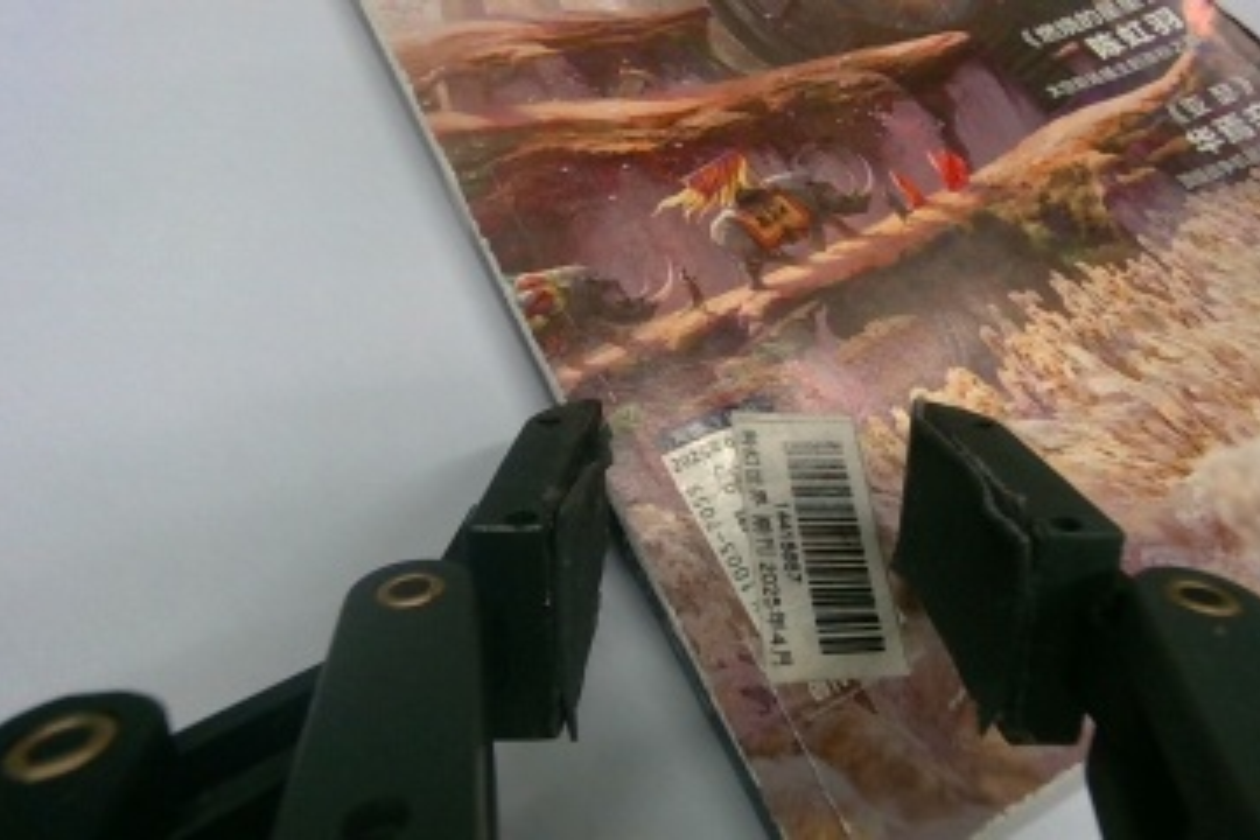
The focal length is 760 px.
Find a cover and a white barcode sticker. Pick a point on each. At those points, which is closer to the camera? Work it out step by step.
Cover: at (838, 208), depth ≈ 14.3 cm
White barcode sticker: at (824, 603), depth ≈ 10.5 cm
Depths: 10.5 < 14.3
Answer: white barcode sticker
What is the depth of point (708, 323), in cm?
12.8
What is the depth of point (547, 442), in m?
0.08
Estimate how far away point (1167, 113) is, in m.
0.17
